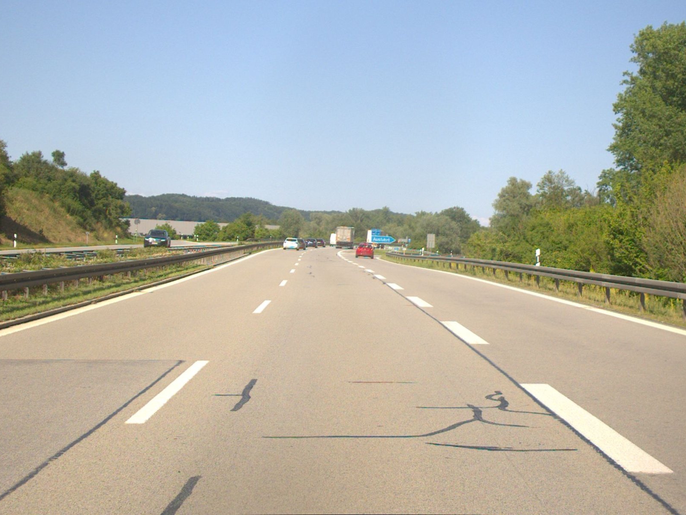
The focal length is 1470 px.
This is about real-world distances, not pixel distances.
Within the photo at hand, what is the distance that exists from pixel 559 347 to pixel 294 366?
4930 mm

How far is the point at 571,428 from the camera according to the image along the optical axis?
12.0m

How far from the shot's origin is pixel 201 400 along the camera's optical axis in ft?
45.2

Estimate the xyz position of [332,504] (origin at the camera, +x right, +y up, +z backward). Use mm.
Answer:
(-59, -1409, -8435)

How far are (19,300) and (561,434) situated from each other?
18.2 metres

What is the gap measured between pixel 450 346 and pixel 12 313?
8.44 metres

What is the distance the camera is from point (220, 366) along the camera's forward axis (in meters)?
17.5

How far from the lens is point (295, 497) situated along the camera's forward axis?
8731 mm

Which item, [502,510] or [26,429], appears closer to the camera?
[502,510]

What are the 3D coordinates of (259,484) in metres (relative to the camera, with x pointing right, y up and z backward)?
(-0.52, -1.40, -9.14)

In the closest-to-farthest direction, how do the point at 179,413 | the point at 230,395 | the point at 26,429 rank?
the point at 26,429
the point at 179,413
the point at 230,395

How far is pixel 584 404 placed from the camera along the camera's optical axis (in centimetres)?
1371

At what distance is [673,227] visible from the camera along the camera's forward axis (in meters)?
67.2

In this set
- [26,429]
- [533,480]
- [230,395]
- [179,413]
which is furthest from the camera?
[230,395]

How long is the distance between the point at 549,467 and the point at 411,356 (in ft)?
30.0

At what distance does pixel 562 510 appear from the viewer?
8.37m

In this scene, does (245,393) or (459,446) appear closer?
(459,446)

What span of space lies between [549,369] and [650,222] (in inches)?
2279

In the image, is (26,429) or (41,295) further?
(41,295)

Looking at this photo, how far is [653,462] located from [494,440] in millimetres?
1495

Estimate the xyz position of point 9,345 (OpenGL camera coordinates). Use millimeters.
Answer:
(-4665, -1216, -20599)

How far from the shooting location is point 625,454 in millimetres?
10552

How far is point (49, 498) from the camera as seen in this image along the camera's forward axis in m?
8.60
